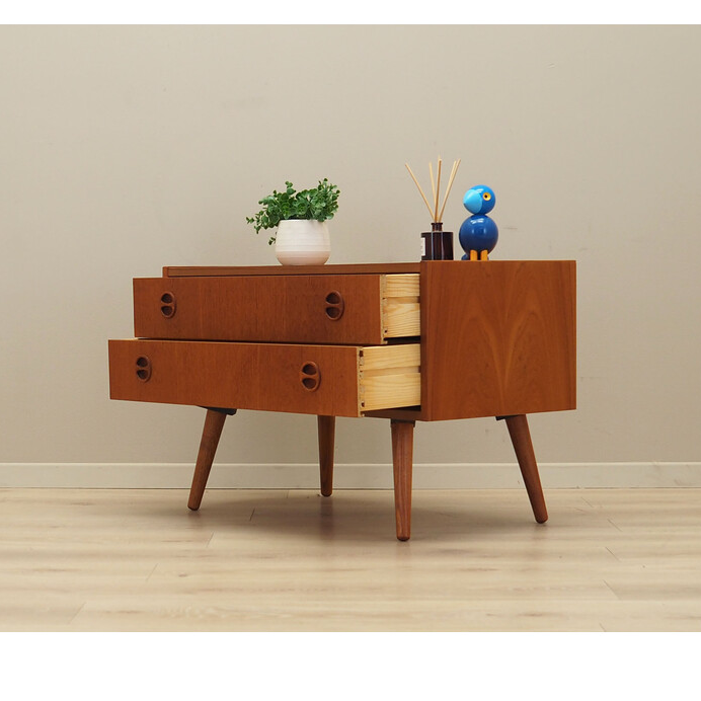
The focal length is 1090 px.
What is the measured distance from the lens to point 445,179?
275 cm

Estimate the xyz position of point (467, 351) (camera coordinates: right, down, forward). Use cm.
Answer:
(23, 0, 211)

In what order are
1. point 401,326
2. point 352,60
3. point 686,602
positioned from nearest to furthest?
point 686,602, point 401,326, point 352,60

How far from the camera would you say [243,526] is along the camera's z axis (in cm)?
231

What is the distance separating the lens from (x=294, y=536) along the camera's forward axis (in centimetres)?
221

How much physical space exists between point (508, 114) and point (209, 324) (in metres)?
0.97

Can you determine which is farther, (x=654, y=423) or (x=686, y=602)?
(x=654, y=423)

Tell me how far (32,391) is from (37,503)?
343 mm

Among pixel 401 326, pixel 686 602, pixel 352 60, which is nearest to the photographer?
pixel 686 602

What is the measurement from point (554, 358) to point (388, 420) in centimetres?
59

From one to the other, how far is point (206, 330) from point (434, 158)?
0.79m

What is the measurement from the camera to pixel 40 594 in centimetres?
178

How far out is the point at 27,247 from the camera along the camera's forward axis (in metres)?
2.78

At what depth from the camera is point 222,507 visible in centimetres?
254

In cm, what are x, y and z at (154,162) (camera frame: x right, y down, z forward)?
(-50, -48, 276)

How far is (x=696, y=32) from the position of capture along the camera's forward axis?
2.72 meters

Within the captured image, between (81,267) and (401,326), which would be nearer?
(401,326)

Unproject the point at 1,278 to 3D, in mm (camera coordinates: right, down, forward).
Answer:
(-888, -184, 2787)

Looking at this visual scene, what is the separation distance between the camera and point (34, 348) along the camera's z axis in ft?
9.18

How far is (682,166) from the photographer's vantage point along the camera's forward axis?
8.99 feet

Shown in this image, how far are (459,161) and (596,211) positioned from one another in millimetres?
396

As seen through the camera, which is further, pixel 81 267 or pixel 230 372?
pixel 81 267

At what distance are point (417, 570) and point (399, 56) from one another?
54.5 inches
